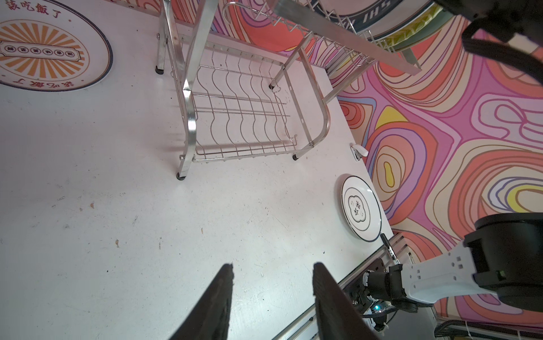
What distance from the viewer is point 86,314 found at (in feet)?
0.803

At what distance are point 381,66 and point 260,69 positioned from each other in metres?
0.486

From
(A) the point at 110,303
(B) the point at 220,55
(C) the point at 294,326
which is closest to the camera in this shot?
(A) the point at 110,303

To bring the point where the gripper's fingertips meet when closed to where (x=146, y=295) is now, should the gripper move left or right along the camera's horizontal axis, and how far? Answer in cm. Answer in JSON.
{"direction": "left", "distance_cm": 18.7}

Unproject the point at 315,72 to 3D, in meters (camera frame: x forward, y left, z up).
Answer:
(0.801, -0.179, 0.371)

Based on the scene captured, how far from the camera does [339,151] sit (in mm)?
695

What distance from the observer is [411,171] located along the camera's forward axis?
0.693m

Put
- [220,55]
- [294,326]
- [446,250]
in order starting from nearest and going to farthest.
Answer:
[294,326], [220,55], [446,250]

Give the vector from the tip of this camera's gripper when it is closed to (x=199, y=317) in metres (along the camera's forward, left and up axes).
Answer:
(-0.031, 0.024, 0.004)

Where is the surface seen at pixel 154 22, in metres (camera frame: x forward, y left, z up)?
(0.449, 0.282, 0.319)

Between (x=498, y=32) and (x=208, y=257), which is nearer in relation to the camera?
(x=498, y=32)

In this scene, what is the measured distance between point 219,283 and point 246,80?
1.825 ft

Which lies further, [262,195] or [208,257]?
[262,195]

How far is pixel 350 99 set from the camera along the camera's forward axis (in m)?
0.854

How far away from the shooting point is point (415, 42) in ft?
0.895

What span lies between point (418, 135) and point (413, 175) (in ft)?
0.439

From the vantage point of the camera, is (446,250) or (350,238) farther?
(446,250)

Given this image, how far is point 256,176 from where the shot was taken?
45.9 cm

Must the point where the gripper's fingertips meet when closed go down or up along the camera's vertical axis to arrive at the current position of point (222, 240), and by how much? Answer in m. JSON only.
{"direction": "down", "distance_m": 0.081}

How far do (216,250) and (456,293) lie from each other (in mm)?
421

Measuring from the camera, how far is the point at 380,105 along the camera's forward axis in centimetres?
75.6

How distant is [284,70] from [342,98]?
1.496 feet

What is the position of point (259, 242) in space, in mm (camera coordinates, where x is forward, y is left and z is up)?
(406, 30, -150)

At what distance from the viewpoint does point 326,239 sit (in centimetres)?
51.4

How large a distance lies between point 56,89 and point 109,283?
11.46 inches

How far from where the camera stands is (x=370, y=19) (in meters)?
0.212

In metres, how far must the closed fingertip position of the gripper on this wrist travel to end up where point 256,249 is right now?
0.325
